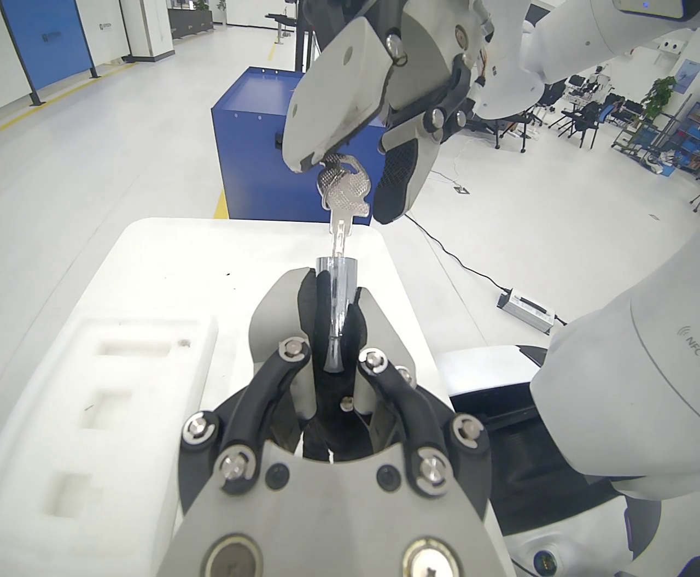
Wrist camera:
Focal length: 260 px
Not the pixel distance, the real one: how far is pixel <563, 274> from the lock at <338, 276>, in m? Roughly is fine.
Answer: 2.3
Not the pixel distance, the real one: how far is pixel <257, 77> from pixel <147, 62>, in m? Roughly is fine.
Answer: 5.6
Not the pixel distance, the real one: how far is pixel <170, 312> from pixel <511, 153>, in m? Roughly is fine.
Answer: 4.2
Not the pixel distance, the real one: how far is pixel <221, 98> from pixel <170, 183>, in m? Roughly is fine.
Answer: 1.5
Give me the range from the camera to pixel <257, 77>. [m] Roughly is fine.
Answer: 0.8
Which is nearer to us in this shot, pixel <147, 62> or the lock at <338, 276>?
Answer: lock at <338, 276>
Pixel <221, 98> or pixel <170, 312>, farther from camera?
Answer: pixel <221, 98>
